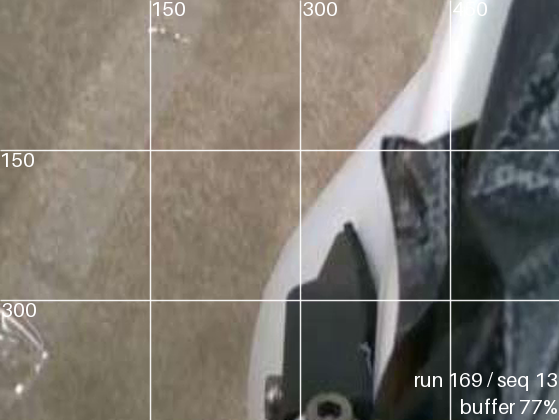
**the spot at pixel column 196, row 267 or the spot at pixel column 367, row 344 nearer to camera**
The spot at pixel column 367, row 344

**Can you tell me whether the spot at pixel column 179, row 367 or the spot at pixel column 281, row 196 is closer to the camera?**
The spot at pixel column 179, row 367

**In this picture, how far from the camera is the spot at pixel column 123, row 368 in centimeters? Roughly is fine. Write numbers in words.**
Forty-six centimetres

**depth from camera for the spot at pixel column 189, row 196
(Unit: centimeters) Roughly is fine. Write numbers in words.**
Fifty-five centimetres

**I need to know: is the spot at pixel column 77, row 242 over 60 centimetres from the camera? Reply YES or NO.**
NO

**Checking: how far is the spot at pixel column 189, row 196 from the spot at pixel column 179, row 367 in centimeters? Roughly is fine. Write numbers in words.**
Thirteen centimetres

